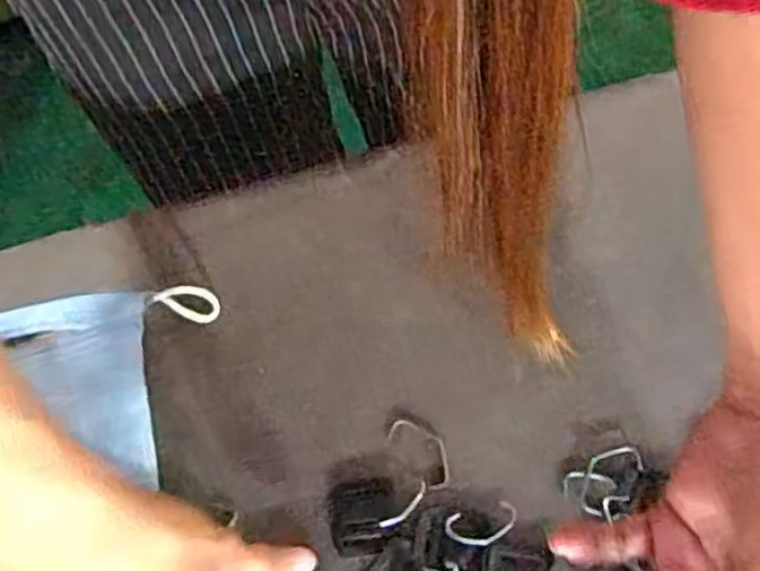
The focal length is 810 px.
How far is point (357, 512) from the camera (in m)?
0.379
